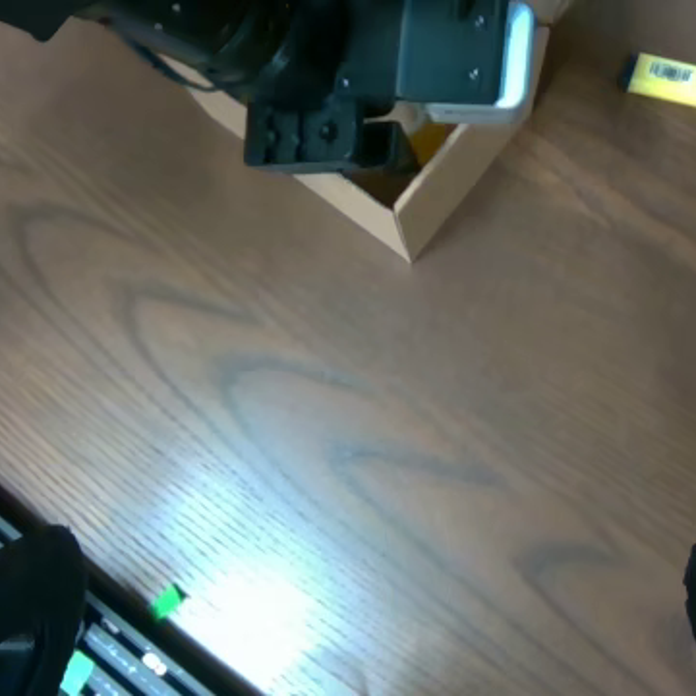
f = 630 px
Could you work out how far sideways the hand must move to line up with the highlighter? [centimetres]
19.2 centimetres to the right.

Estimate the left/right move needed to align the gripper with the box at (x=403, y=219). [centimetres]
1.2 centimetres to the right.

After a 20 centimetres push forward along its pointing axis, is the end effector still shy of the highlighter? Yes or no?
Yes.

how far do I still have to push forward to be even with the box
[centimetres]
Around 27.0 centimetres.

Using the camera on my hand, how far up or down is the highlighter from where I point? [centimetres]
6.0 centimetres up.

